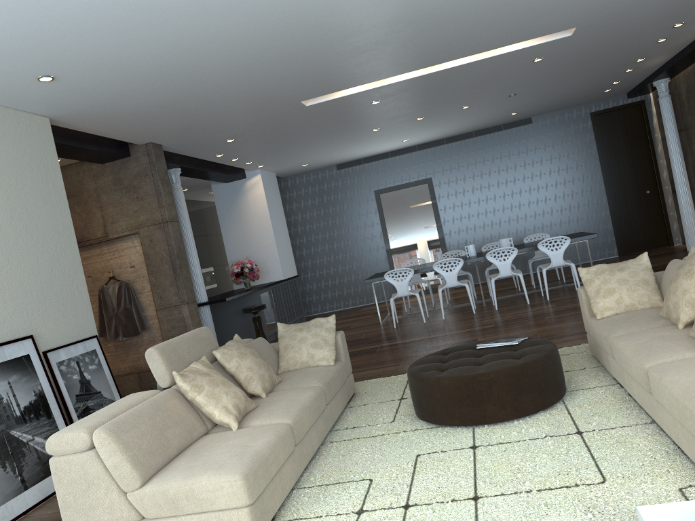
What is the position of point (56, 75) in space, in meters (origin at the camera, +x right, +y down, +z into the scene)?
(-2.17, -1.38, 4.49)

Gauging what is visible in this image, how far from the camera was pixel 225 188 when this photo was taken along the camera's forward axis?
1111 centimetres

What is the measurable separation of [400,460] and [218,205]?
27.7ft

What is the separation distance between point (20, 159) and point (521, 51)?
5.16 m

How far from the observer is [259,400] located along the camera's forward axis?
4.10m

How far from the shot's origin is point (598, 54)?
25.0ft

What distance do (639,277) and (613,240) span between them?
771 cm

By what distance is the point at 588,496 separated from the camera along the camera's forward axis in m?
2.60

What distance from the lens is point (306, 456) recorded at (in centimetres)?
365

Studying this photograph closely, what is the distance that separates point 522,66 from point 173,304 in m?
5.14

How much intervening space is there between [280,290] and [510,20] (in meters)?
6.61

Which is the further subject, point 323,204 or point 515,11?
point 323,204

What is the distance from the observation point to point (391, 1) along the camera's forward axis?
444 centimetres

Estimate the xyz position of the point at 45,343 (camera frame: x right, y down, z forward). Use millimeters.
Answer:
(-2413, 665, 4814)

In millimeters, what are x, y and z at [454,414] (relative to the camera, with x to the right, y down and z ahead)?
(675, 976, 3803)

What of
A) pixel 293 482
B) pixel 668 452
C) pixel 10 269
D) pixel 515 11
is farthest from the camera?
pixel 515 11

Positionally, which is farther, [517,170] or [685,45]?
[517,170]

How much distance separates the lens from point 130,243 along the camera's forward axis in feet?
24.3

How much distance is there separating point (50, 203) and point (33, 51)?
159 centimetres

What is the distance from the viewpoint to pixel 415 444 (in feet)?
12.1

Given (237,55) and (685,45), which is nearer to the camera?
(237,55)

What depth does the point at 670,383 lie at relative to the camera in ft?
9.09

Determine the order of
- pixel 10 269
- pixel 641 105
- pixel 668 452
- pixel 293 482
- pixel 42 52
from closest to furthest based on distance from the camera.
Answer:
pixel 668 452 < pixel 293 482 < pixel 42 52 < pixel 10 269 < pixel 641 105
